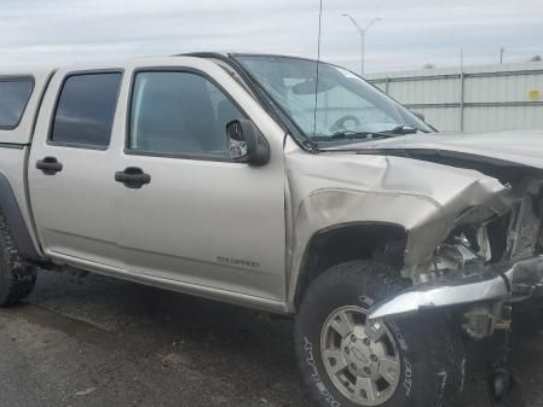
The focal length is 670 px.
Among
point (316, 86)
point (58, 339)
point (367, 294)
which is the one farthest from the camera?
point (58, 339)

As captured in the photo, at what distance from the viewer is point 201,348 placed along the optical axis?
177 inches

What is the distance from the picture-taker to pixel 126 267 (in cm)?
437

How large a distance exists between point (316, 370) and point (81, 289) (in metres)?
3.33

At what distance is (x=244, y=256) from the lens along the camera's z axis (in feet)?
11.8

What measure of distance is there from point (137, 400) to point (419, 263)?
6.02 feet

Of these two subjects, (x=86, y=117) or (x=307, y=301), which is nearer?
(x=307, y=301)

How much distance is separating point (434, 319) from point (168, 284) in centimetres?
178

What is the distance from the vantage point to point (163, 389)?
12.7 ft

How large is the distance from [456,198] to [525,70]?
64.3ft

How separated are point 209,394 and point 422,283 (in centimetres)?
154

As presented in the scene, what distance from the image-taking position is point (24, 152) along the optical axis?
486 centimetres

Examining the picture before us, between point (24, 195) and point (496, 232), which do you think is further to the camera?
point (24, 195)

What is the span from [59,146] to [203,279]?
150cm

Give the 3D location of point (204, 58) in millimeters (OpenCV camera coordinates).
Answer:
(-385, -840, 3931)

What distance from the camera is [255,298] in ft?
12.0

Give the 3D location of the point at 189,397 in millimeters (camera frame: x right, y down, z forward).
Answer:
(-463, 1097, 3758)

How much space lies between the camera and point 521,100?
819 inches

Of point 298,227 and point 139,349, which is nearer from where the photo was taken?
point 298,227

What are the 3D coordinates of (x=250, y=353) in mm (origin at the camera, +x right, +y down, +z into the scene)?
(-135, 987, 4396)

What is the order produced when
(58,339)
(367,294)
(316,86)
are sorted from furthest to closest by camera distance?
(58,339), (316,86), (367,294)

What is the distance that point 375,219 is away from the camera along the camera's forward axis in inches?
118

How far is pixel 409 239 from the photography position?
2.85 m
